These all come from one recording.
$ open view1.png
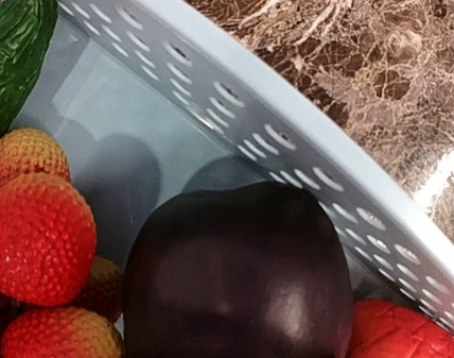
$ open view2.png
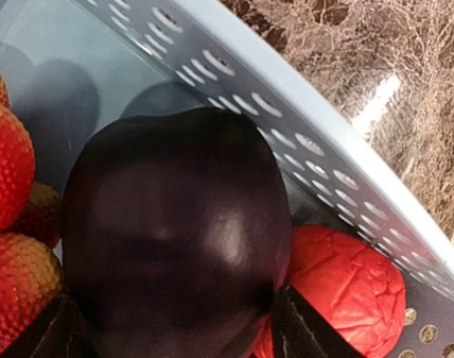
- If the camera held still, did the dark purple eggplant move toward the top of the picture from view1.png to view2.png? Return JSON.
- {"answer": "yes"}
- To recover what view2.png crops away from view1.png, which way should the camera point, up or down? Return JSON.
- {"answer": "up"}
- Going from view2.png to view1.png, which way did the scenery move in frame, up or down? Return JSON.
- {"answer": "down"}
